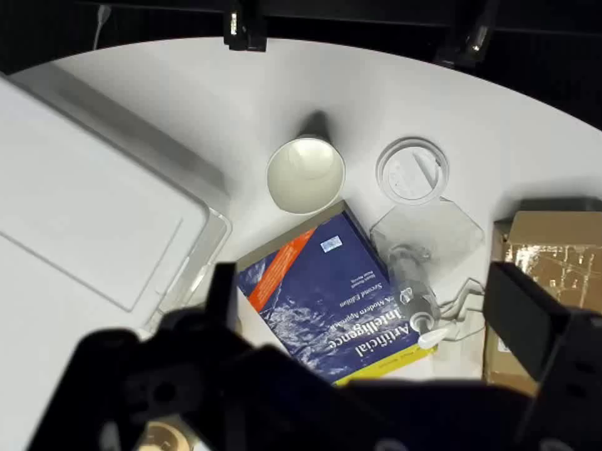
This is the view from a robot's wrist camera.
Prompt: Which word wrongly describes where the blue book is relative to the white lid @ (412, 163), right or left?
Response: right

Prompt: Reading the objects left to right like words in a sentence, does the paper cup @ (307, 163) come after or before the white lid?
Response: before

